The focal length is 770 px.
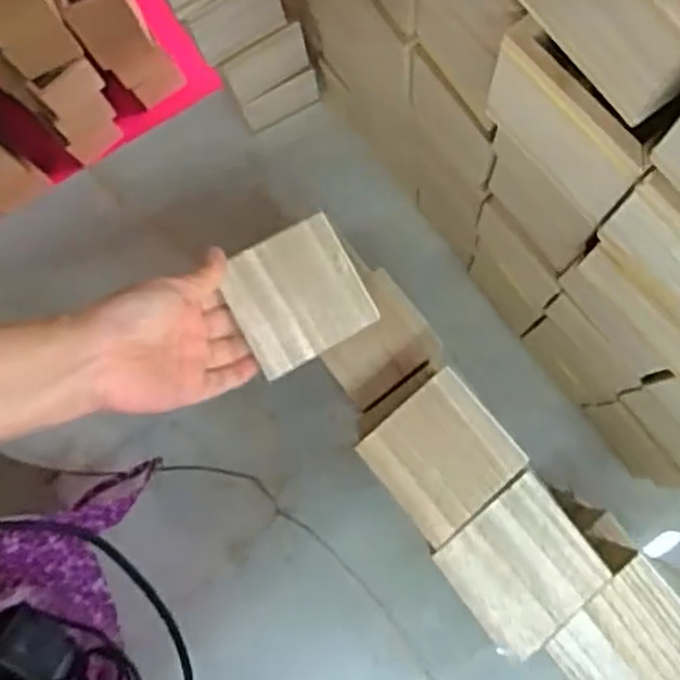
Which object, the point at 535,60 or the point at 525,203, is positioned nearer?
the point at 535,60

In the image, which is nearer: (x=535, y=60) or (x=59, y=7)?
(x=535, y=60)

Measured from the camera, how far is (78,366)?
0.48 m

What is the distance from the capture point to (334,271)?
1.878 ft

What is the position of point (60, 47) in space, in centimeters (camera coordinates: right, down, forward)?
(-44.0, -46.4, 119.0)

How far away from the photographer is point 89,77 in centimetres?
129.4

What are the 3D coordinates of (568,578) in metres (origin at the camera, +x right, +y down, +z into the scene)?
(0.162, 0.161, 0.570)

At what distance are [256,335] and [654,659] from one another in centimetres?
35.1

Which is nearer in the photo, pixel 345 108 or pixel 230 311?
pixel 230 311

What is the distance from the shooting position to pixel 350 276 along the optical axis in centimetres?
57.5

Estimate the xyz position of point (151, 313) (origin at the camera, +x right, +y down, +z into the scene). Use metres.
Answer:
(-0.116, -0.020, 0.500)

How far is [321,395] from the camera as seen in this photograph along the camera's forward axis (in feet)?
2.97

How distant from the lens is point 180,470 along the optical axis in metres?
0.90

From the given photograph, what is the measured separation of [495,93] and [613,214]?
90 mm

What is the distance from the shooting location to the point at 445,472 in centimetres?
57.7

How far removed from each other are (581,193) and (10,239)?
2.394 ft

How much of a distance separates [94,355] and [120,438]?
0.45 meters

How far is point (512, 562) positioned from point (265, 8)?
0.53m

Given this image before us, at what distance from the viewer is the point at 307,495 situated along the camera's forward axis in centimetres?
88.0

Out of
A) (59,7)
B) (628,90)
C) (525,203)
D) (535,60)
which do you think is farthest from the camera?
(59,7)

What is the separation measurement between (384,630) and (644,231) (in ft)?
2.10

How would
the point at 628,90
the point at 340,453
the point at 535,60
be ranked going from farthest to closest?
the point at 340,453 > the point at 535,60 > the point at 628,90

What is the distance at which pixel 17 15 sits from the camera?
3.503 feet
